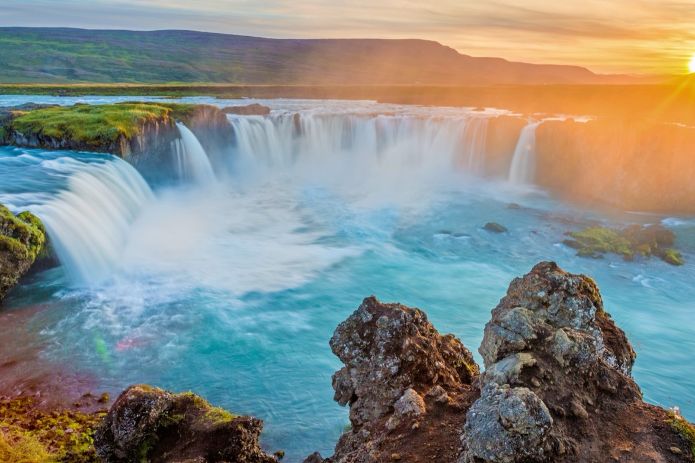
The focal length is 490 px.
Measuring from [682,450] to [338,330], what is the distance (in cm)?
546

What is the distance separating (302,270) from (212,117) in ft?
84.0

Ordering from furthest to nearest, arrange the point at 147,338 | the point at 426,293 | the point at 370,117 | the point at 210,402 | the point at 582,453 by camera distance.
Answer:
the point at 370,117 → the point at 426,293 → the point at 147,338 → the point at 210,402 → the point at 582,453

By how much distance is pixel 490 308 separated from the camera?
70.8ft

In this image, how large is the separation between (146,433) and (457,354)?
5.93m

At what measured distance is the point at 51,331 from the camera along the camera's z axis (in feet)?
54.9

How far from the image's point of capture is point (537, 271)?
7.82 meters

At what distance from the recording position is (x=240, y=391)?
15.1 m

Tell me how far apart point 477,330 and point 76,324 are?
14.2 m

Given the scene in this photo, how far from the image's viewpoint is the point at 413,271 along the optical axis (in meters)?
25.9

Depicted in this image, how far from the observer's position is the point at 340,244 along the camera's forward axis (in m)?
29.5

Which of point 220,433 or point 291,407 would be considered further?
point 291,407

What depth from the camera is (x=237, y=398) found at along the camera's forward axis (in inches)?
579

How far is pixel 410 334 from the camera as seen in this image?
8.71 m

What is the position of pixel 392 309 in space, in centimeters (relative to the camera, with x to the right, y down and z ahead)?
(83, 140, 893)

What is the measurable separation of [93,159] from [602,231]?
101 ft

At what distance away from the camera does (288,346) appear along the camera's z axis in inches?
709

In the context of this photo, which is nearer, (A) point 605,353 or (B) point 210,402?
(A) point 605,353

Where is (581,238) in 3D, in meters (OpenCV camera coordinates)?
(14.02, 0.45, 28.43)

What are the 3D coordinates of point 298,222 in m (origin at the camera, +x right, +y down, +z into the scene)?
(-3.19, -0.65, 33.91)

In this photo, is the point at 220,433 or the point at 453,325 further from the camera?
the point at 453,325

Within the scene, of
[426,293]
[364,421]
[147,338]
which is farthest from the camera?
[426,293]

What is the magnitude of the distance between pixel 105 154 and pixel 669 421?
33.8 meters
